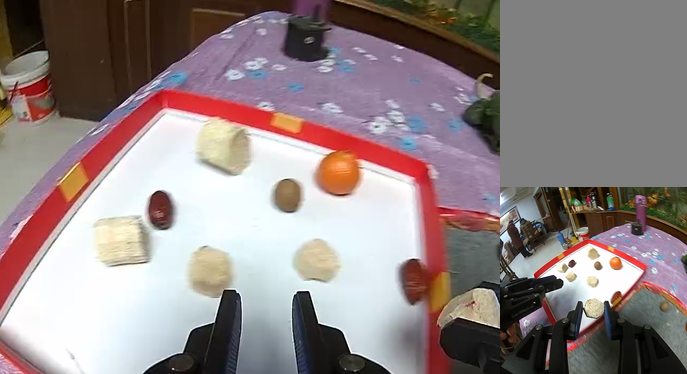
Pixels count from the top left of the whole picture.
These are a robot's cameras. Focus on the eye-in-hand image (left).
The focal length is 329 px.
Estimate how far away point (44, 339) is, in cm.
14.8
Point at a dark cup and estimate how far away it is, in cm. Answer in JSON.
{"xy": [306, 39], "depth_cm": 42.2}
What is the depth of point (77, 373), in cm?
14.1
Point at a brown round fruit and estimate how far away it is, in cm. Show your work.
Location: (287, 195)
Endpoints: (288, 178), (288, 212)
Span in pixels = 212 - 178 = 34 px
Real span ≈ 2.4 cm
Distance = focal length × real span / span in pixels = 329 × 2.4 / 34 = 23.2 cm
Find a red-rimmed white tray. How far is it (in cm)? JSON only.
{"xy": [377, 152], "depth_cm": 27.8}
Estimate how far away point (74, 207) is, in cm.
20.7
